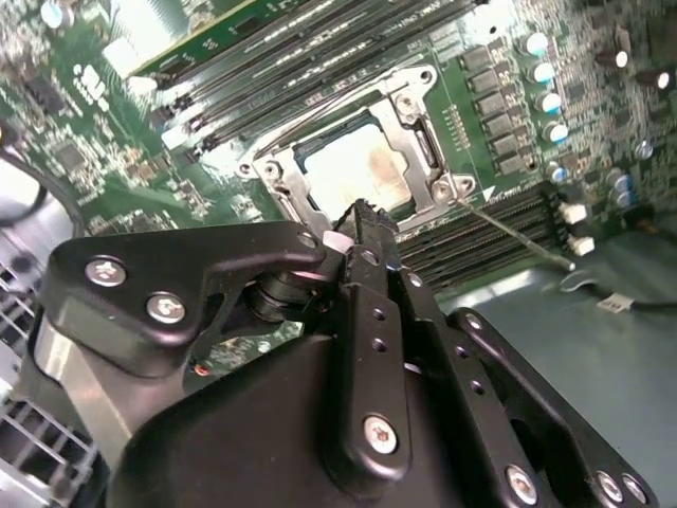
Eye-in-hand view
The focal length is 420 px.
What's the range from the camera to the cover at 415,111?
18.8 centimetres
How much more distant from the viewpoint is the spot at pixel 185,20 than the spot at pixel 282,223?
6.1 centimetres
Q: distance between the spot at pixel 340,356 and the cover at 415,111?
14.1 centimetres
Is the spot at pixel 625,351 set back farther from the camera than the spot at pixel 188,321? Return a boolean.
true
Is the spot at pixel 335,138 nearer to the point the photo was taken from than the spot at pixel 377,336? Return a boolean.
false
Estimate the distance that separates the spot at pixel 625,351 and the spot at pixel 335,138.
15.4 centimetres
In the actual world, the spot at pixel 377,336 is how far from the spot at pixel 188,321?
3.6 centimetres
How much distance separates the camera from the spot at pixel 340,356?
7.8 centimetres
